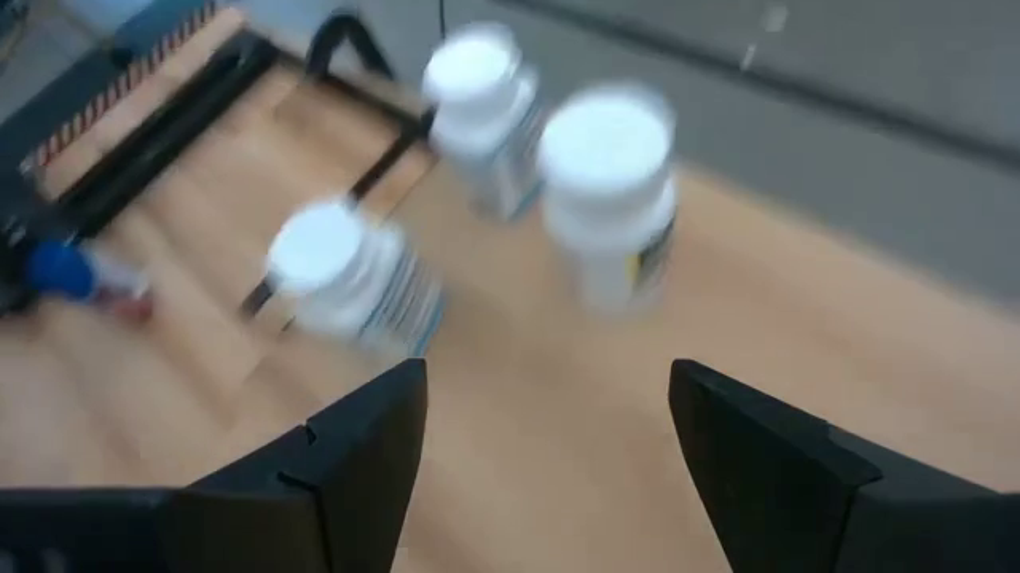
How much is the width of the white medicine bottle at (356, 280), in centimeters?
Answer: around 5.0cm
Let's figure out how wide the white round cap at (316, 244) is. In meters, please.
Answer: around 0.040m
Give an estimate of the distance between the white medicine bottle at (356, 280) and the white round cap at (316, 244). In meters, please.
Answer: around 0.022m
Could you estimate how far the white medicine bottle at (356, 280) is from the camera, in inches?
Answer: around 7.5in
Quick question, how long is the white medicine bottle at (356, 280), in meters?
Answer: around 0.084m
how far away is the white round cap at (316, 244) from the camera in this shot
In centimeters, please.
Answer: around 19.5cm
